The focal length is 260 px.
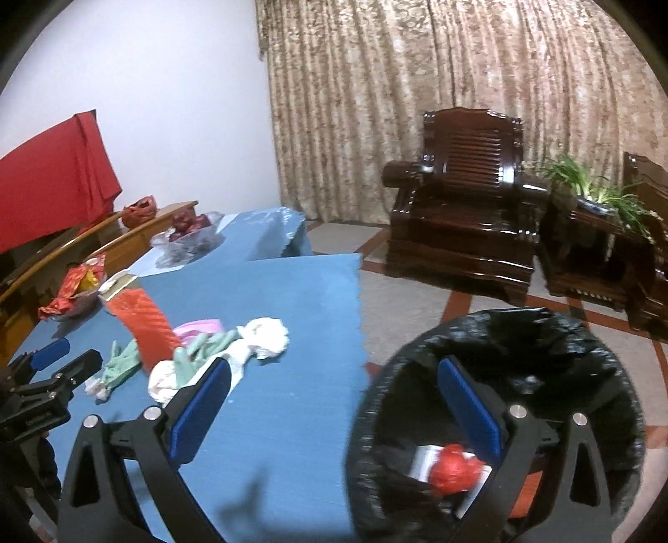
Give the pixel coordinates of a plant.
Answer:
(593, 192)

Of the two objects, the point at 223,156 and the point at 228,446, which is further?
the point at 223,156

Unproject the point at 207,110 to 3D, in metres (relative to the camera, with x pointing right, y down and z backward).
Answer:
(-1.064, -1.461, -1.598)

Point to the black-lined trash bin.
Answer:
(585, 347)

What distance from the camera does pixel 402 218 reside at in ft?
4.066

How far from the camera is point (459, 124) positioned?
1327mm

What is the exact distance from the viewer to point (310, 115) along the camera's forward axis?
2.002 meters

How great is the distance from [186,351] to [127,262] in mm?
1278

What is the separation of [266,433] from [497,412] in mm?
239

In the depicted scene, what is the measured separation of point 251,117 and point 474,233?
2.221 metres

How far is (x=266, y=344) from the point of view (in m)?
0.314

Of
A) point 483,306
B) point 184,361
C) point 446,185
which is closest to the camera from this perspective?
point 184,361

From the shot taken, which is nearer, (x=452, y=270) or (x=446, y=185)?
(x=452, y=270)

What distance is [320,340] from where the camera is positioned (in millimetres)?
353

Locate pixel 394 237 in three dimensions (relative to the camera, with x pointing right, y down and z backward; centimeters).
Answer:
(31.8, -24.6, -131.6)

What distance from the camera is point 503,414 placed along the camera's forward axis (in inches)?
2.47

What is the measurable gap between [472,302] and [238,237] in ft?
3.539

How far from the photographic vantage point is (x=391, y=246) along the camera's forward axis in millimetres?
1346

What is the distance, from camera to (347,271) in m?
0.493
